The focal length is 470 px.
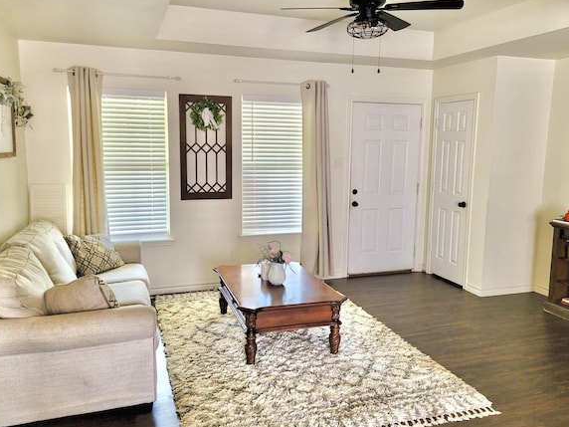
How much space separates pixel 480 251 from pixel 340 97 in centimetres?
233

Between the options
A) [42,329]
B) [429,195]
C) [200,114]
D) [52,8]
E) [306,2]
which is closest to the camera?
[42,329]

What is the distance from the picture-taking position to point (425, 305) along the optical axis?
4736 millimetres

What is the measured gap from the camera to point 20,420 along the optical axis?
8.47ft

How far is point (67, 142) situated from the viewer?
15.2 ft

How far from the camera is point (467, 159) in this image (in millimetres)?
5215

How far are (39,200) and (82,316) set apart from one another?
2.39 m

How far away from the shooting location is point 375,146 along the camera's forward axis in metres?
5.70

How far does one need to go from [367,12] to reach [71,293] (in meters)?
2.75

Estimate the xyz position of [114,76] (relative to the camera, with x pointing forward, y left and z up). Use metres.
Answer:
(4.66, 1.67, 1.36)

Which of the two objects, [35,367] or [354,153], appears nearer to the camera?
[35,367]

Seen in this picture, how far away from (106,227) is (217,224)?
1.14 metres

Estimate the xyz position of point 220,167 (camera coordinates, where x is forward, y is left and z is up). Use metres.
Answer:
(5.09, 0.69, 0.50)

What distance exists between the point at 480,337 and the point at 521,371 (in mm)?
603

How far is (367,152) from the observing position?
18.6ft

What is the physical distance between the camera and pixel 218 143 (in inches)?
199

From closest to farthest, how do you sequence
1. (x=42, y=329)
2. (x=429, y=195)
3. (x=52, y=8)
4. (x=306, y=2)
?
(x=42, y=329), (x=52, y=8), (x=306, y=2), (x=429, y=195)

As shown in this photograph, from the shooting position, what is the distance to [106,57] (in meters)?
4.63

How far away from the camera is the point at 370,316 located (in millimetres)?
4392

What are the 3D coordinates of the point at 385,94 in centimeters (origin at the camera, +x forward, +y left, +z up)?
(561, -121, 143)

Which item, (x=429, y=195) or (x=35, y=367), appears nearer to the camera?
(x=35, y=367)

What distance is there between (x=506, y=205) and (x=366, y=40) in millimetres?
2315

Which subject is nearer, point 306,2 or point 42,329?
point 42,329
